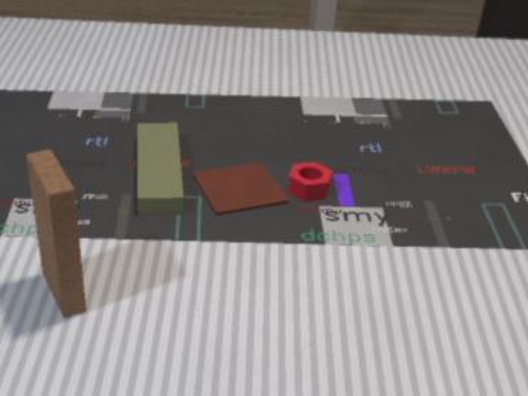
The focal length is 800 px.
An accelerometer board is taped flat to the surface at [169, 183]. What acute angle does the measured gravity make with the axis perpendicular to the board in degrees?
roughly 0 degrees

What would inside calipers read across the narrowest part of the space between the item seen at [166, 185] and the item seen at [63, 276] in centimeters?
roughly 7 centimetres

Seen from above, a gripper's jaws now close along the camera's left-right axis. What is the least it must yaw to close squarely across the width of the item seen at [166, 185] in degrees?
roughly 10 degrees

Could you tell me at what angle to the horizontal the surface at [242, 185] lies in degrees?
roughly 0 degrees

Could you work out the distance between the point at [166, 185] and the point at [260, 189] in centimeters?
roughly 6 centimetres

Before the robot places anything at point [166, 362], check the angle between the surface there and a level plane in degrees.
roughly 0 degrees

